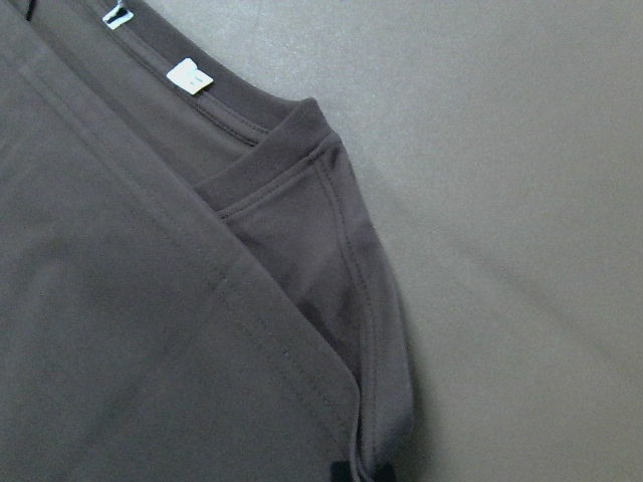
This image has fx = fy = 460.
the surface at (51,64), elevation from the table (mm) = 0
